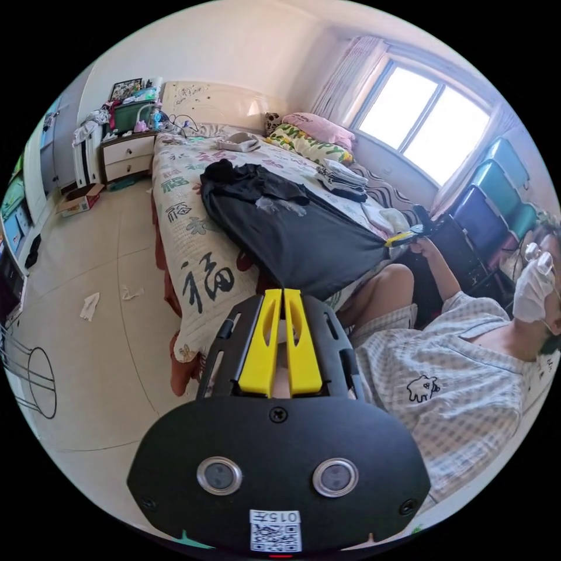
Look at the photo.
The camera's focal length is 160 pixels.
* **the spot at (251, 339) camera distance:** 8.0 cm.
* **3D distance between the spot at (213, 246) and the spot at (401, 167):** 210.5 cm.
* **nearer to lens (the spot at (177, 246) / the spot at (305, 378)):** The spot at (305, 378).
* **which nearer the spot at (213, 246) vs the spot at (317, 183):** The spot at (213, 246).
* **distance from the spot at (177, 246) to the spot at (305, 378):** 34.6 cm.
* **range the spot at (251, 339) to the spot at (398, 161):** 222.5 cm.
